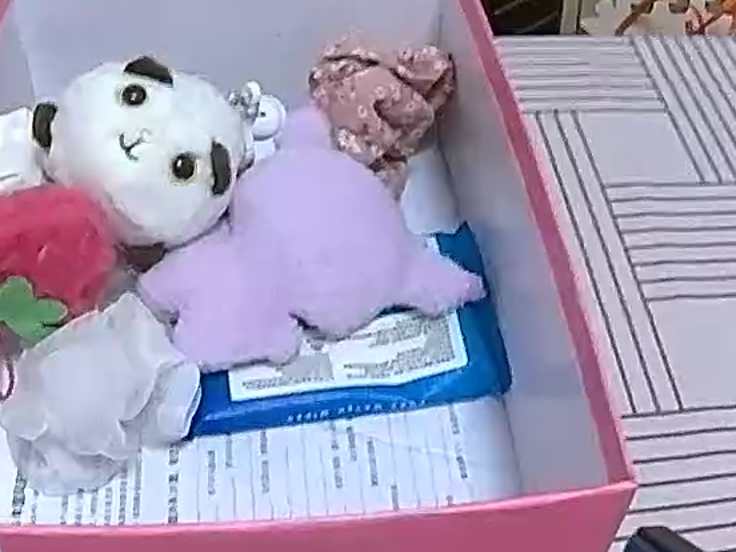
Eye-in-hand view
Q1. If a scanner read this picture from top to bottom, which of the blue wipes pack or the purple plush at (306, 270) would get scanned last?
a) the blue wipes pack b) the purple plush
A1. a)

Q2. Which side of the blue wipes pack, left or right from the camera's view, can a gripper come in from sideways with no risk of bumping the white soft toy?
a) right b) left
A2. a)

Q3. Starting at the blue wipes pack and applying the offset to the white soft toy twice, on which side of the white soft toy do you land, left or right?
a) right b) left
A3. b)

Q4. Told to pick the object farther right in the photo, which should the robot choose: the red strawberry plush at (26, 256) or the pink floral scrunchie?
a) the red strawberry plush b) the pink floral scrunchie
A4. b)

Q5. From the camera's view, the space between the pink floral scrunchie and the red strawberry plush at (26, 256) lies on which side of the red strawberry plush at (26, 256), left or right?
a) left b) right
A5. b)

